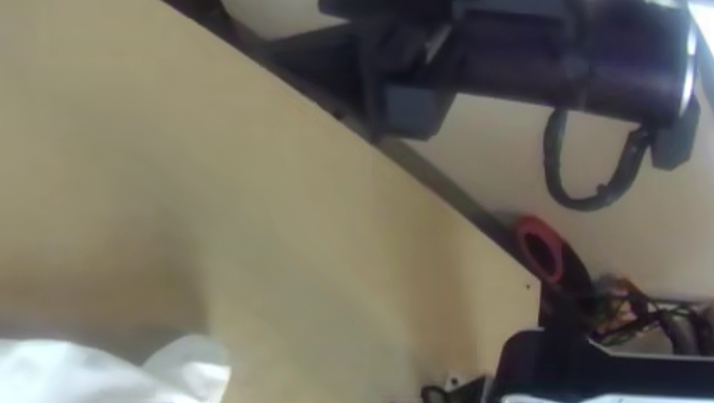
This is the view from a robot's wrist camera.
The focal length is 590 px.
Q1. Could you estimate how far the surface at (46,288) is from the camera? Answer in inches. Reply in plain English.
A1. Seen from the camera, the surface at (46,288) lies at a depth of 13.1 in.

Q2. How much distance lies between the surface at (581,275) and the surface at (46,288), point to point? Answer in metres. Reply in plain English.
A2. The distance separating the surface at (581,275) and the surface at (46,288) is roughly 2.206 m.

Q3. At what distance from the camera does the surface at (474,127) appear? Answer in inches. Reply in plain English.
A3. The camera is separated from the surface at (474,127) by 79.8 in.

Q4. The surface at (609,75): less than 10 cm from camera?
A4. no

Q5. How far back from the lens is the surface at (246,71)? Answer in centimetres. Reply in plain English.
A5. From where the picture was taken, the surface at (246,71) is about 57.6 cm away.

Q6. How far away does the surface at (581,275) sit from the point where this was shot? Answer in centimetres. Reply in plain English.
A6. The surface at (581,275) has a depth from the camera of 222.8 cm.

